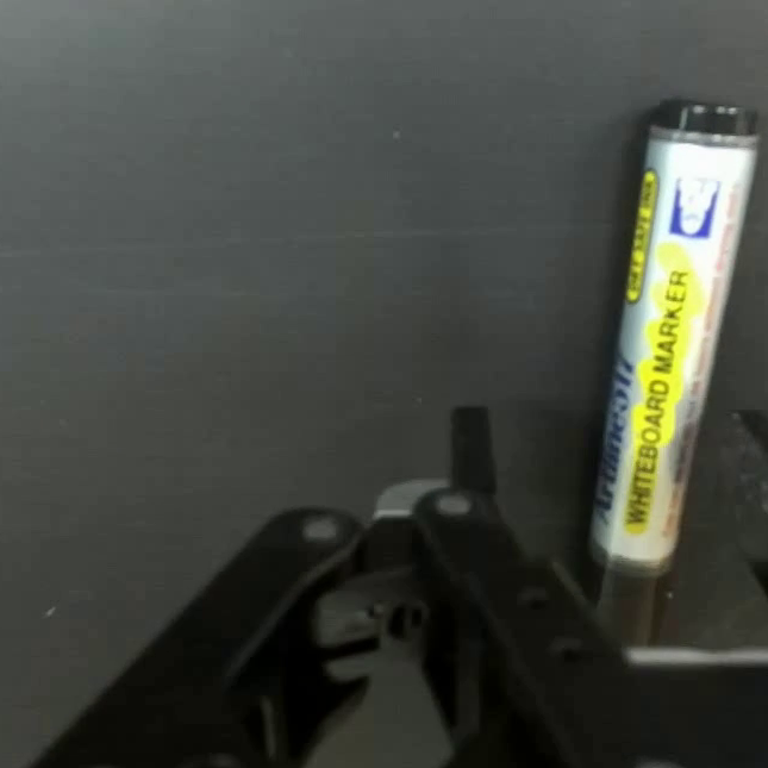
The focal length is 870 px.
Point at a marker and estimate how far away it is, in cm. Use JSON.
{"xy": [701, 149], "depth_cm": 14.7}
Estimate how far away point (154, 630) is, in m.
0.203
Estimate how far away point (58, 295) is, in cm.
17.5
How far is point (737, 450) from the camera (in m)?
0.160
